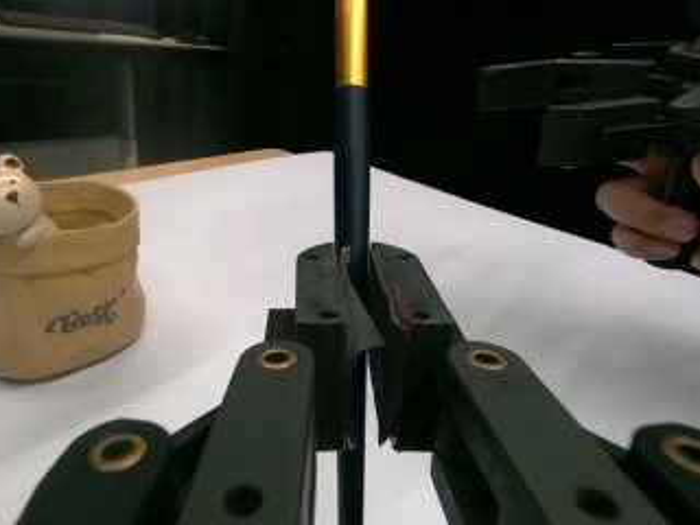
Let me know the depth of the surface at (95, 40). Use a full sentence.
The z-distance from the camera to the surface at (95, 40) is 108.0 centimeters.
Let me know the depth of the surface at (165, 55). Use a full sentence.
The z-distance from the camera to the surface at (165, 55) is 123.1 centimeters.
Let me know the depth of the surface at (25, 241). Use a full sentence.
The z-distance from the camera to the surface at (25, 241) is 18.2 centimeters.
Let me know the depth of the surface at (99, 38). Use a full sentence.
The z-distance from the camera to the surface at (99, 38) is 115.5 centimeters.
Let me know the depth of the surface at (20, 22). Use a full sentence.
The z-distance from the camera to the surface at (20, 22) is 113.9 centimeters.
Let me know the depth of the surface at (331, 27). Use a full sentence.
The z-distance from the camera to the surface at (331, 27) is 147.4 centimeters.
